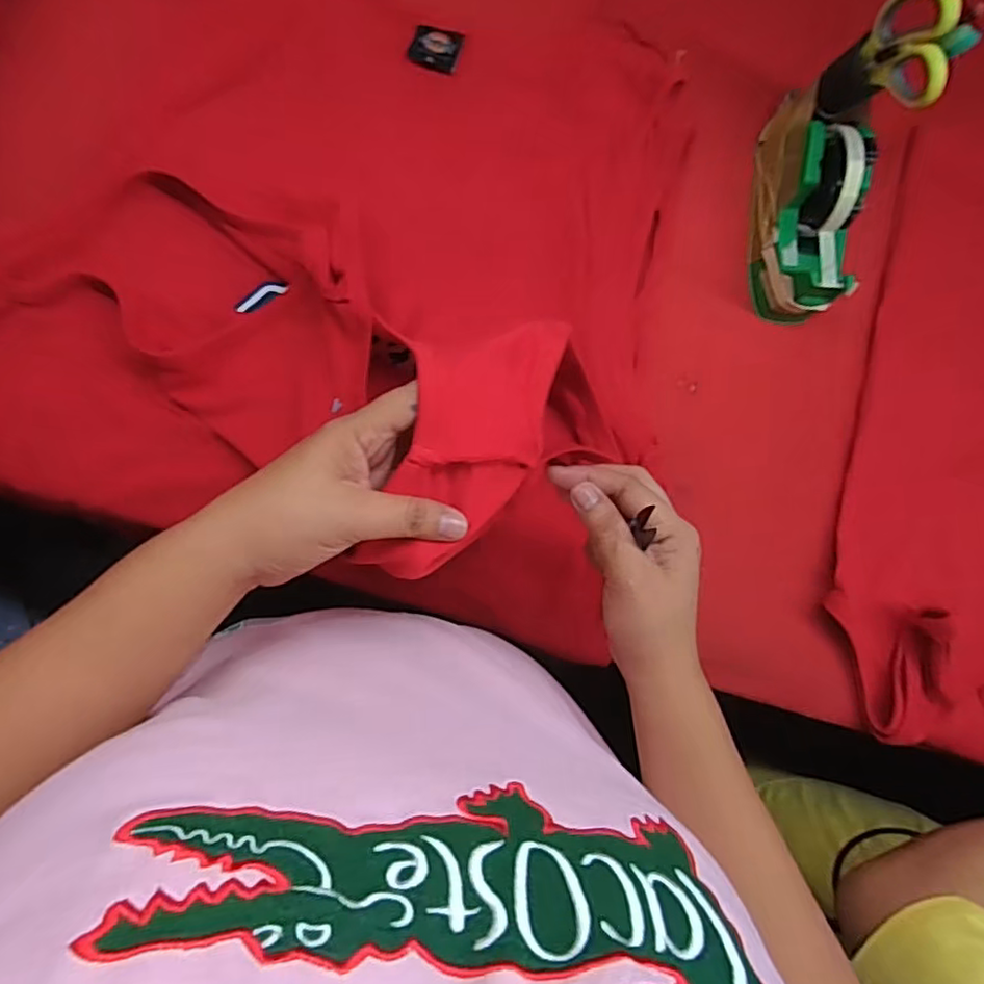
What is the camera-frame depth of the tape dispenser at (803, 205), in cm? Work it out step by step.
Opposite edges: (812, 86), (776, 322)
Actual size parallel to the image plane ≈ 20.3 cm
Apparent size = √((812 - 776)² + (322 - 86)²) = 239 px
Focal length ≈ 640 px
Distance = focal length · actual size / apparent size = 640 · 20.3 / 239 = 54.4 cm
